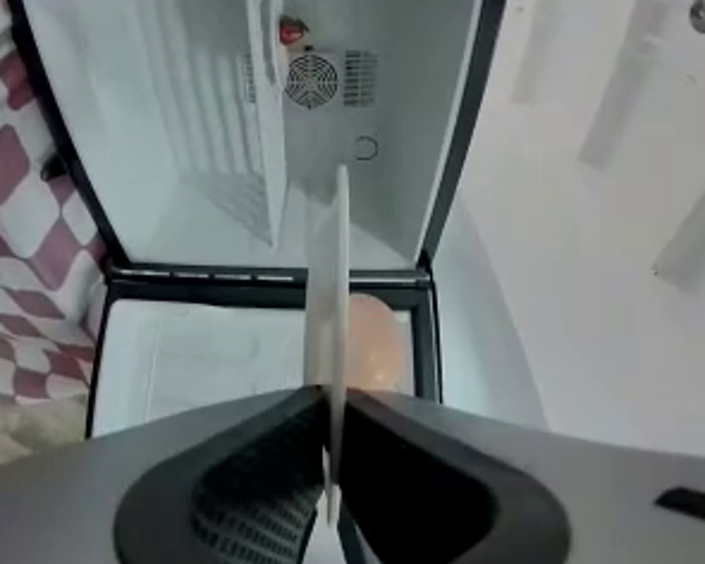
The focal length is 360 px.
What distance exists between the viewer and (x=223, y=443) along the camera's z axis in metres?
0.077

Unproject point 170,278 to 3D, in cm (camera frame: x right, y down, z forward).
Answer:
(-25.1, 0.1, 46.8)

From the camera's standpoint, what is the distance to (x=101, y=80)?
1.076 ft

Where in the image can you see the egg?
[376, 340]

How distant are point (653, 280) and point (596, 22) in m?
2.276

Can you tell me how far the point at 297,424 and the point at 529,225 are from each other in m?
2.938

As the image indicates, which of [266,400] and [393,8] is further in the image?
[393,8]

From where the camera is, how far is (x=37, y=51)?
231 millimetres

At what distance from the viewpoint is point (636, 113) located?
2.443m

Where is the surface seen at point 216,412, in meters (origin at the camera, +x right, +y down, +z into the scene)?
(-0.036, 0.036, 0.094)

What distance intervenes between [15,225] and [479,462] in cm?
45.3

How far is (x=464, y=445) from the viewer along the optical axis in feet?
0.255

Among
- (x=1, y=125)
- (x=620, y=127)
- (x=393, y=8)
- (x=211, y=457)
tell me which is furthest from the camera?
(x=620, y=127)

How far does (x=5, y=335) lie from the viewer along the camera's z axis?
0.518 m

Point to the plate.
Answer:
(330,302)

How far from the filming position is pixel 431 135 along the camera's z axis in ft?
1.223

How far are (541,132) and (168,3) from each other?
3944mm

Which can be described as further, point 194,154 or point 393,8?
point 194,154

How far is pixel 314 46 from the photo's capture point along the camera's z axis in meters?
0.434
